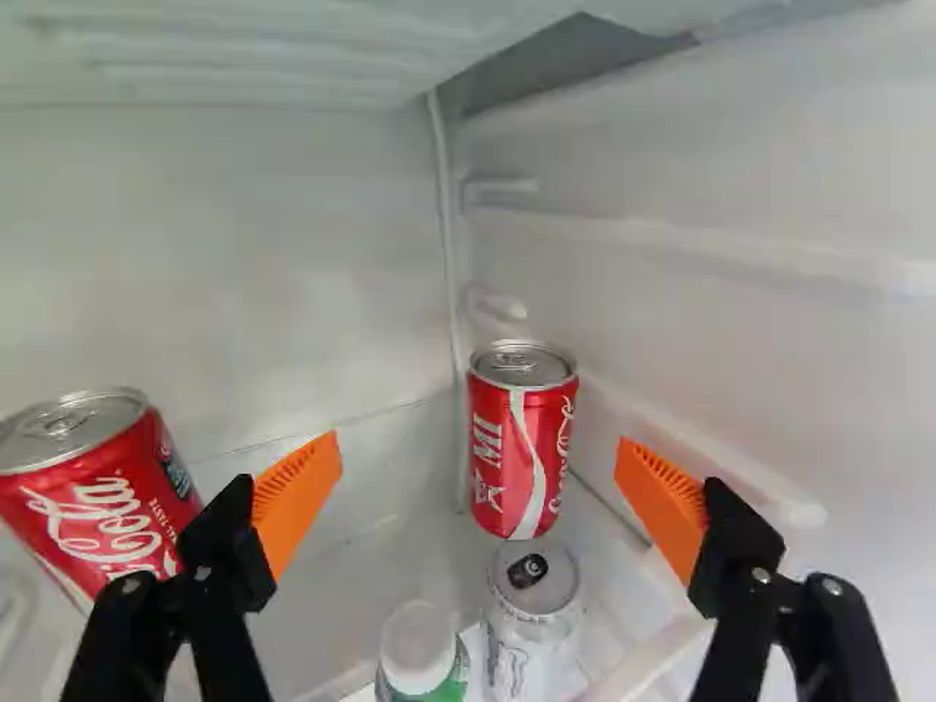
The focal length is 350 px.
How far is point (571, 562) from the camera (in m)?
0.206
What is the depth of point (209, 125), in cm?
21.2
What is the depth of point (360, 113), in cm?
24.7
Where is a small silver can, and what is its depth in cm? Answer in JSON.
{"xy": [534, 613], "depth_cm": 18.4}
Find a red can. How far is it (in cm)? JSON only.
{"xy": [521, 380], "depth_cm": 16.4}
